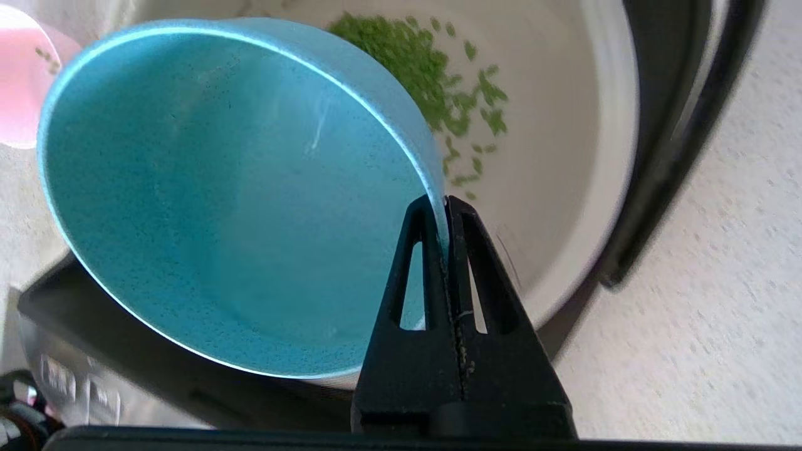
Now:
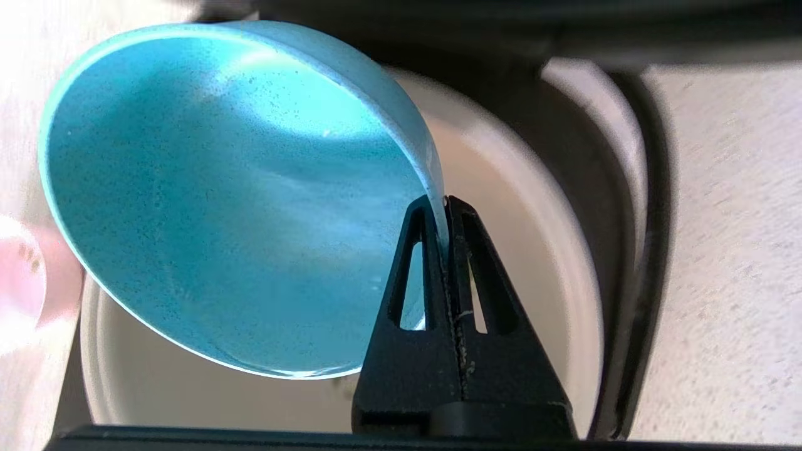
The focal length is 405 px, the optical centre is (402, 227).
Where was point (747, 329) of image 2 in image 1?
[757, 230]
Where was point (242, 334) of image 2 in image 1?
[252, 123]
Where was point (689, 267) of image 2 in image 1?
[719, 161]
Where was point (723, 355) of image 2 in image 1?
[723, 252]
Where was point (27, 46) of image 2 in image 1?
out of view
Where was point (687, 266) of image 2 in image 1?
[716, 159]
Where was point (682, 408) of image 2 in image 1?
[668, 294]
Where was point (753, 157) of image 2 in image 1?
out of view
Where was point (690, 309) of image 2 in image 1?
[705, 203]
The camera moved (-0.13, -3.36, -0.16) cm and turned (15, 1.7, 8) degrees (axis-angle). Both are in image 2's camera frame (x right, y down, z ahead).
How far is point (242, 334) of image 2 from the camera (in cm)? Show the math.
Match in image 1: (252, 123)
Lens distortion: small
Without the rotation = (252, 123) rotated by (-15, -1.7, -8) degrees = (237, 253)
Shift in y = 253 − 334 = -81 px
Pixels from centre = 253 − 227 = 26 px
Depth = (focal length × move down − pixels from centre × move ahead) ÷ shift = (405 × (-3.36) − 26 × (-0.16)) ÷ (-81) = (-1360.8 − (-4.16)) ÷ (-81) = -1356.64 ÷ (-81) = 16.7 cm
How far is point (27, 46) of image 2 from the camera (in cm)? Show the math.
Match in image 1: out of view, so can't triangulate
Depth ≈ 46.1 cm
